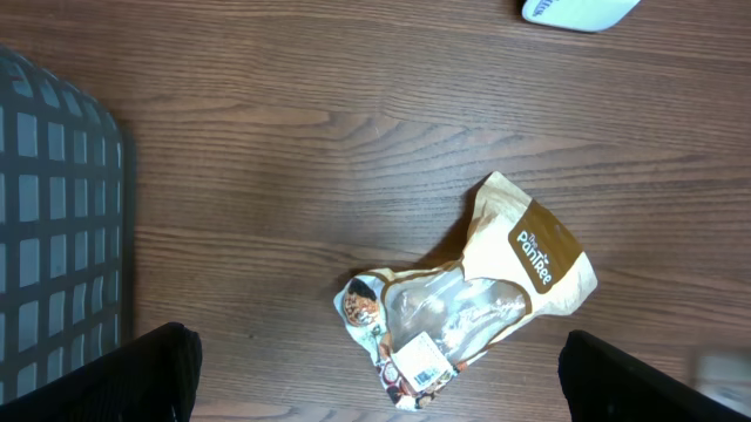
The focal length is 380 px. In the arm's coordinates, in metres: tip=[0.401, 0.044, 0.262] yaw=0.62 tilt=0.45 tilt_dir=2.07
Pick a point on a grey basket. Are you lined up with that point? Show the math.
Grey basket: pixel (66, 227)
Spot straight below the gripper: (360, 244)
Gap right in the image ≈ -0.188 m
Gap up in the image ≈ 0.020 m
Image right, in the arm's axes = (cos(yaw), sin(yaw)) = (cos(0.62), sin(0.62)) = (0.814, 0.581)
Image up, in the arm's axes = (-sin(yaw), cos(yaw)) = (-0.581, 0.814)
Move = gap right × image right + gap up × image up = -0.188 × (0.814, 0.581) + 0.020 × (-0.581, 0.814) = (-0.165, -0.093) m
Goal = tip + move = (0.401, 0.044) + (-0.165, -0.093) = (0.236, -0.049) m
Distance to move = √((-0.165)² + (-0.093)²) = 0.189 m
Lined up (within 0.02 m)? 0.189 ≥ 0.02, so no
